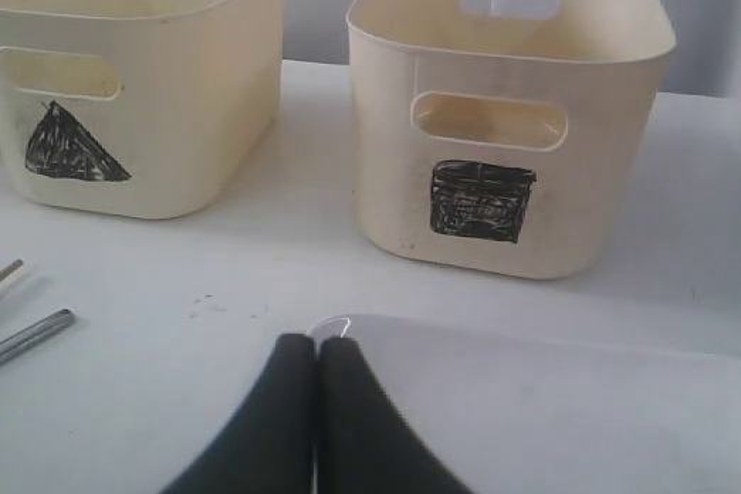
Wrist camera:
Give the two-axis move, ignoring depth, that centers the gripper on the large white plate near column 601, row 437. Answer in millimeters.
right by 137, then down by 150
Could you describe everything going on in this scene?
Two cream-colored plastic bins with handle slots stand on a white surface, one marked with a scribbled black triangle and the other with a scribbled black four-sided shape. In front of them lies a flat, whitish object with a rounded corner, and thin rod-like items poke in from the left. Dark gripper fingers reach up from the bottom edge.
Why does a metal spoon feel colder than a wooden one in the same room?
Metal conducts heat away from your hand faster than wood does.
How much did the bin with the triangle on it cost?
The photo can't tell me that.
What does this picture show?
It shows a robot gripper's view of two cream bins with black hand-drawn shapes on them, standing on a white surface.
